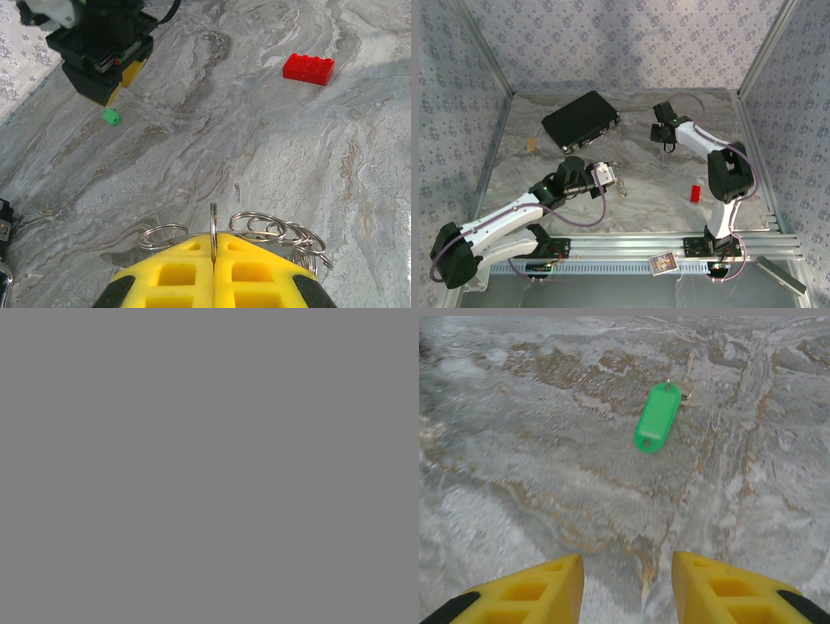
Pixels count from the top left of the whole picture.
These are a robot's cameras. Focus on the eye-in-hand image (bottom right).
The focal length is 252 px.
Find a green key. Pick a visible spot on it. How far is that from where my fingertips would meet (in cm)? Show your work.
Where the fingertips would meet: at (627, 565), depth ≈ 9.3 cm
Green key: at (657, 418), depth ≈ 16.5 cm
Forward = object depth − fingertip depth = 16.5 − 9.3 = 7.2 cm
Right of the fingertips ≈ 2.0 cm
Down from the fingertips ≈ -7.0 cm
Distance = √(forward² + right² + down²) = √(7.2² + 2.0² + (-7.0)²) = 10.2 cm
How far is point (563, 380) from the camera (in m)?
0.180
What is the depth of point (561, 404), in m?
0.179
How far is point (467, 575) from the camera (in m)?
0.182
